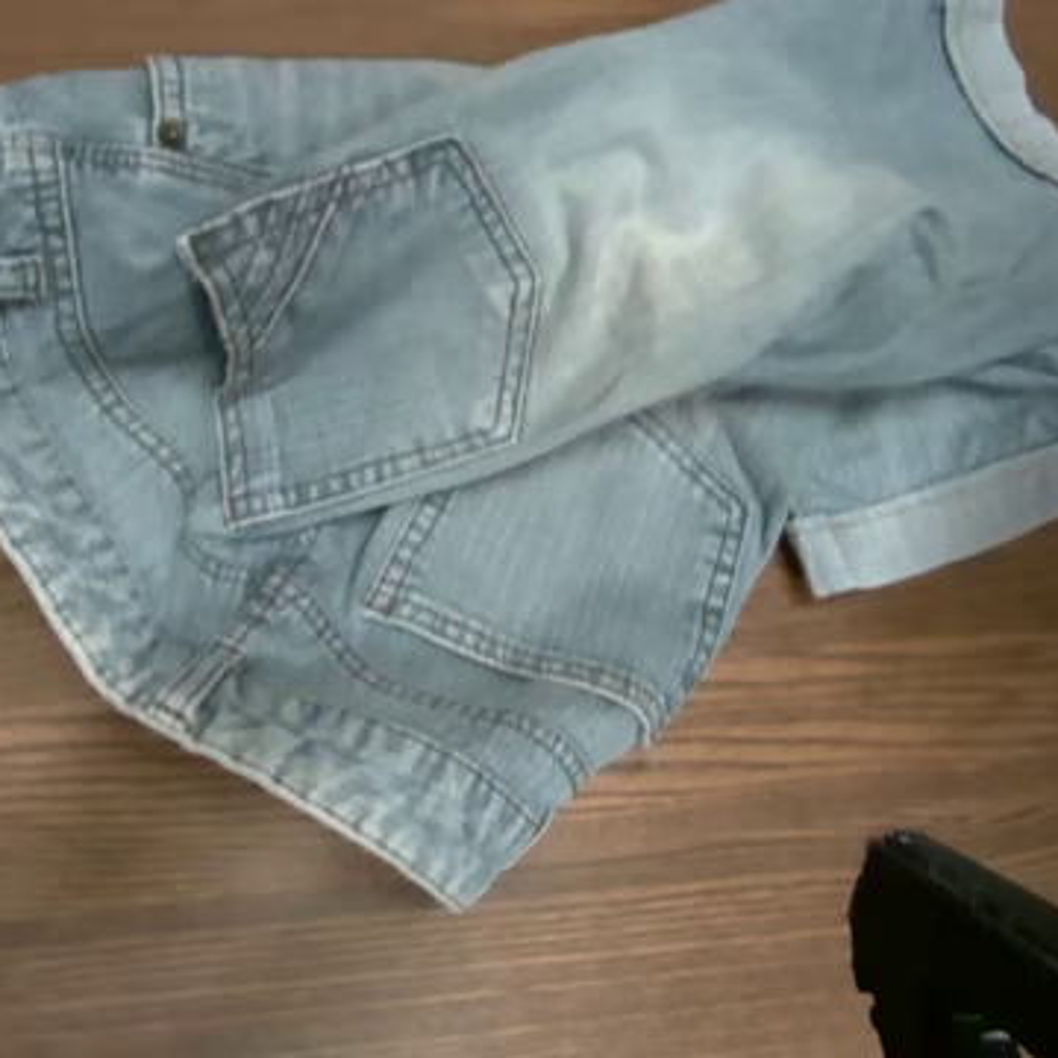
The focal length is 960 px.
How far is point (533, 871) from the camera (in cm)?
35.5
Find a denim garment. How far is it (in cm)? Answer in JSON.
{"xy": [401, 354], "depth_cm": 33.9}
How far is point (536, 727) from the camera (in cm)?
32.3
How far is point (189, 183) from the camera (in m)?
0.324
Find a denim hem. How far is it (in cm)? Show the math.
Position in the image: (891, 542)
Edges: (973, 470), (998, 542)
Size in the image = sqrt((998 - 973)^2 + (542 - 470)^2) = 76 px
Real size: about 3.3 cm
Depth = focal length * real size / size in the image = 960 * 3.3 / 76 = 41.7 cm
